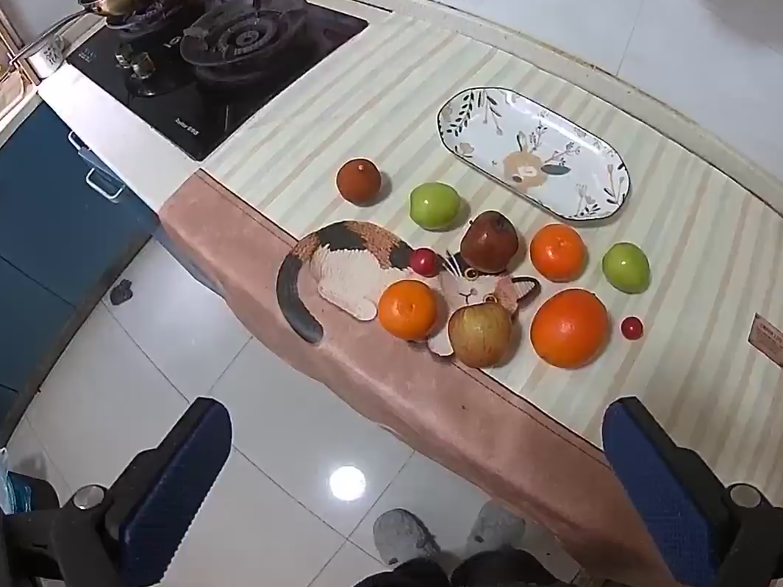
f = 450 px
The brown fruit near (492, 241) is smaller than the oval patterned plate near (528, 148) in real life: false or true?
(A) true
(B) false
A
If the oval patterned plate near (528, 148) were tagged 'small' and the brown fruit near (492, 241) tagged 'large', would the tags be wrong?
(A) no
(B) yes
B
